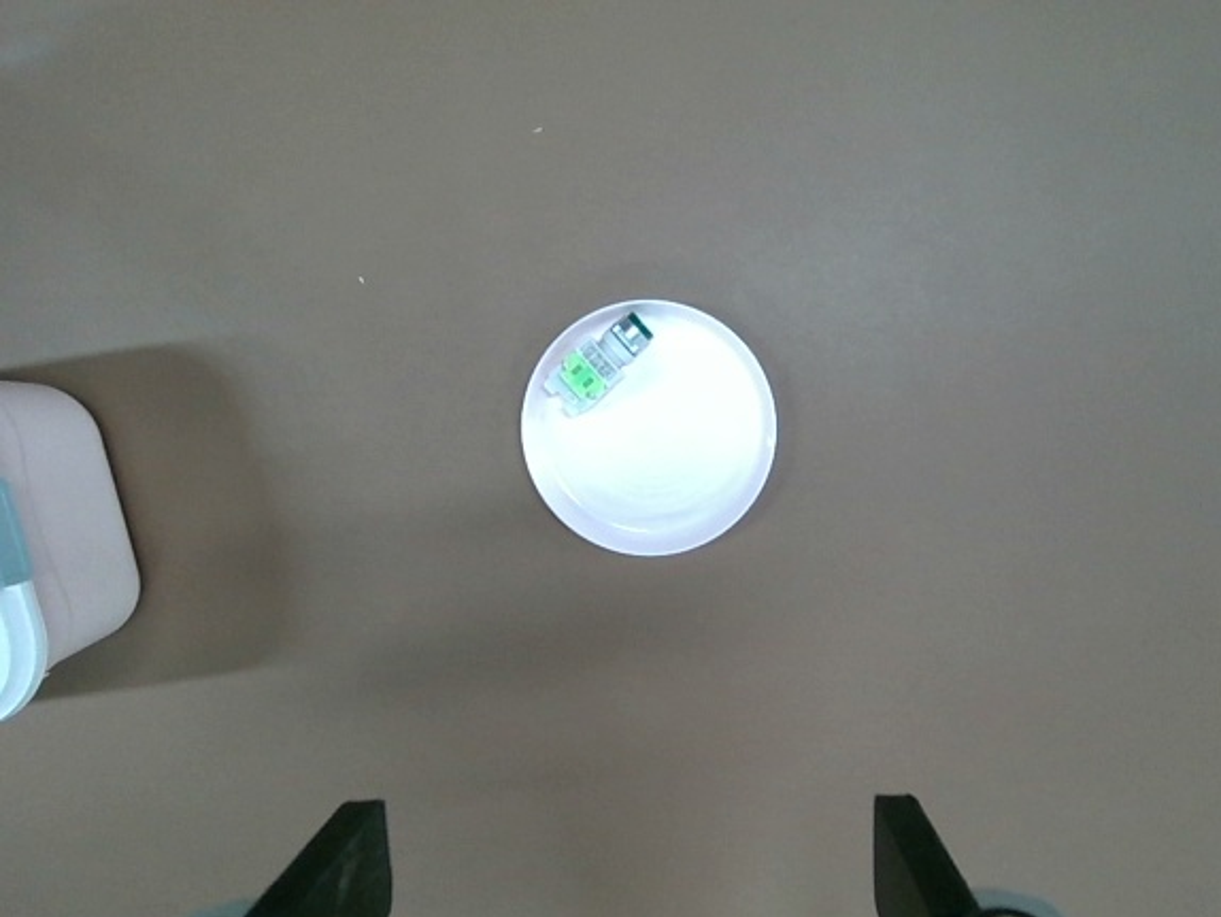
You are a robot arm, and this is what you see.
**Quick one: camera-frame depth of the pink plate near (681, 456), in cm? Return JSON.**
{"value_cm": 61}

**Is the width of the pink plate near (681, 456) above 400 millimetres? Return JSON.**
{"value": false}

